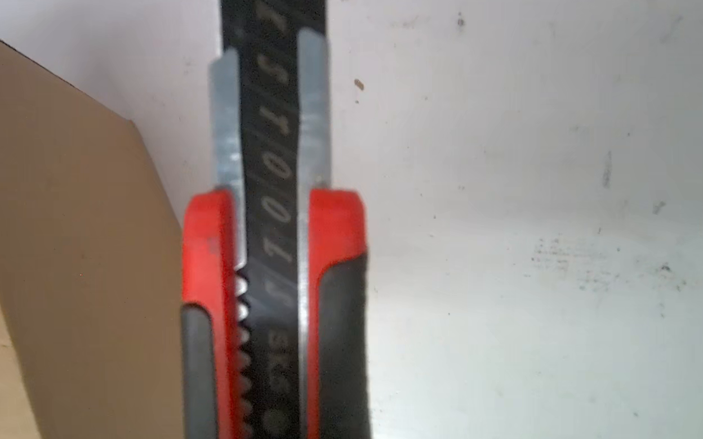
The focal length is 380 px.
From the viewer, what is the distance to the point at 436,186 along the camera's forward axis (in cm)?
27.4

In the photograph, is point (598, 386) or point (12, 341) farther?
point (598, 386)

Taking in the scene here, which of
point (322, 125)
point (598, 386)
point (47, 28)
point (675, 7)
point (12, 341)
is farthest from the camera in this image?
point (47, 28)

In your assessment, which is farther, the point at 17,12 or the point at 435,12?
the point at 17,12

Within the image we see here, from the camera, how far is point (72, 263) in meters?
0.158

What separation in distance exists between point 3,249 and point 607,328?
31.9 cm

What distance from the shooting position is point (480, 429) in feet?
0.828

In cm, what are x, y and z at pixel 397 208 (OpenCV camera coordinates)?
(2.9, -0.6, 27.4)

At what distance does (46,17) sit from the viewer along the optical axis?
12.44 inches

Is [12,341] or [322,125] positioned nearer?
[322,125]

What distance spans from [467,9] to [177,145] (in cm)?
23.0

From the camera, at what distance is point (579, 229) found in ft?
0.868

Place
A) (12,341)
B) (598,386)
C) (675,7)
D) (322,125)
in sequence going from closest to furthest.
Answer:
(322,125) < (12,341) < (598,386) < (675,7)

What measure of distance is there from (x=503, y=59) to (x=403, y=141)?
0.264 ft

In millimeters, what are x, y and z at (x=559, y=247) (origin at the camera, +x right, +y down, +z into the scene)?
(127, 18, 264)

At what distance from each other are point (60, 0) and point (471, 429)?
468mm

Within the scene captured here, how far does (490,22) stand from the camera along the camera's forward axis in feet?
0.935

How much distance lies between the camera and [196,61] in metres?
0.299

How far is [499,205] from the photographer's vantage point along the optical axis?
269 millimetres

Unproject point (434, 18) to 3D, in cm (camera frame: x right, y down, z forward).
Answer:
(5.5, -13.1, 28.9)

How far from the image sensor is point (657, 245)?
0.260 meters

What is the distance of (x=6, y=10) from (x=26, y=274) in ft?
1.125

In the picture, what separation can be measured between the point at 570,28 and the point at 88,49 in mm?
370
